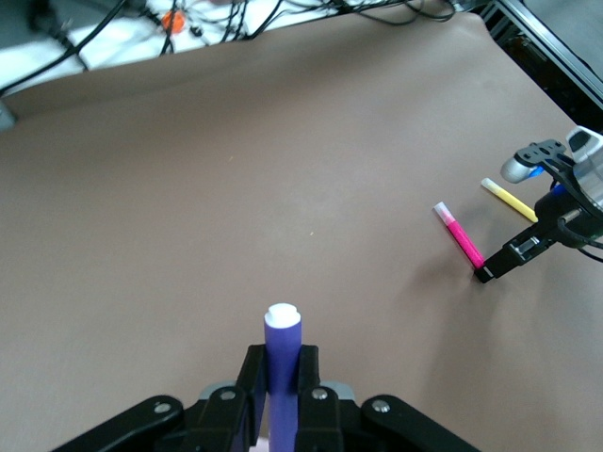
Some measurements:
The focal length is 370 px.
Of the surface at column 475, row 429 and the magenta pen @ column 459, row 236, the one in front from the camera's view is the surface at column 475, row 429.
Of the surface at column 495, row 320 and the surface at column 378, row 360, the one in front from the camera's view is the surface at column 378, row 360.
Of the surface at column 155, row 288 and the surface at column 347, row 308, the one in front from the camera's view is the surface at column 155, row 288.
